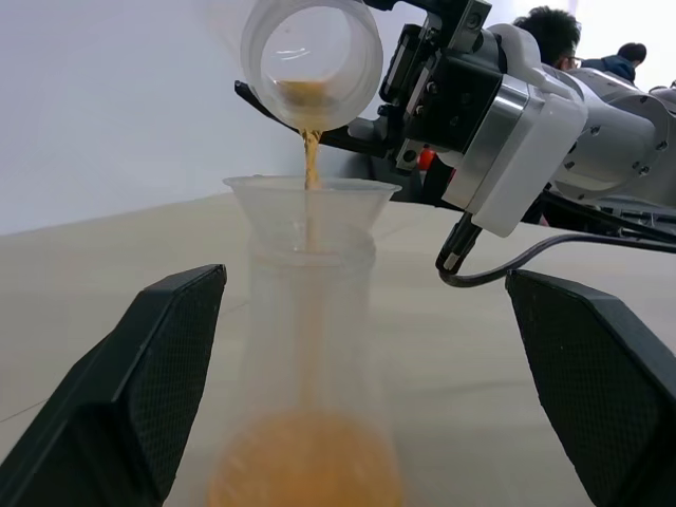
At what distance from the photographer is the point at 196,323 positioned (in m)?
0.081

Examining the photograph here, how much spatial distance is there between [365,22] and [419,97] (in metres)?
0.033

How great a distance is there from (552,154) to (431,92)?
4.7cm

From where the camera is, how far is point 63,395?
56mm

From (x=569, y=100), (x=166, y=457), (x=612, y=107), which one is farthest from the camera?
(x=612, y=107)

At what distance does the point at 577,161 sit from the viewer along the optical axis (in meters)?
0.196

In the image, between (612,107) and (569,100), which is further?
(612,107)

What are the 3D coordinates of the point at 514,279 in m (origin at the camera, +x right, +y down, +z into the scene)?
(0.040, 0.006, 0.095)

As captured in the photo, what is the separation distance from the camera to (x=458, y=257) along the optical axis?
18.1cm

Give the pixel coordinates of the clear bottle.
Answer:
(312, 349)

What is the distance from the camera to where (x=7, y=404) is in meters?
0.243

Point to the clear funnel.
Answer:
(312,196)

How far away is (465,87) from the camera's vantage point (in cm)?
14.6

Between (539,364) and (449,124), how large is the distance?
0.097m

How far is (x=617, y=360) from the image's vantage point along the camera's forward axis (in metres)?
0.064

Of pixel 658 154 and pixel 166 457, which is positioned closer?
pixel 166 457

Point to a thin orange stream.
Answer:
(310,157)

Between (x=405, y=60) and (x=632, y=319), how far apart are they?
0.468 ft

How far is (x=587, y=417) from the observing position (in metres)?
0.070

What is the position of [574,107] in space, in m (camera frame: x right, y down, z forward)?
(0.078, -0.049, 0.136)
